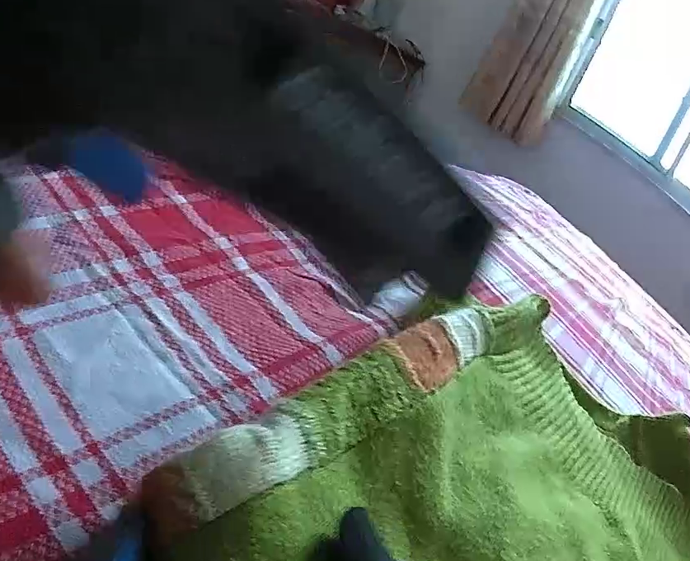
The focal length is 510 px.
Let me know the depth of the point at <176, 275>.

19.3 centimeters

So how far away from us is the point at <455, 62> in this picture?

216.7 centimeters

What is the distance between the camera and the point at <171, 386>?

14.7 centimeters

